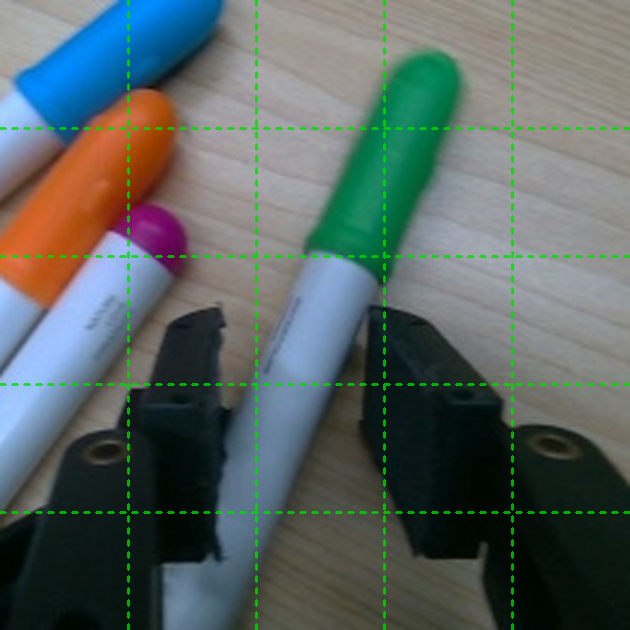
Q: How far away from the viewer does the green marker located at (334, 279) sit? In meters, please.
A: 0.11 m
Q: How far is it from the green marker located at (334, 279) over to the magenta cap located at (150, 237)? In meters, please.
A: 0.04 m
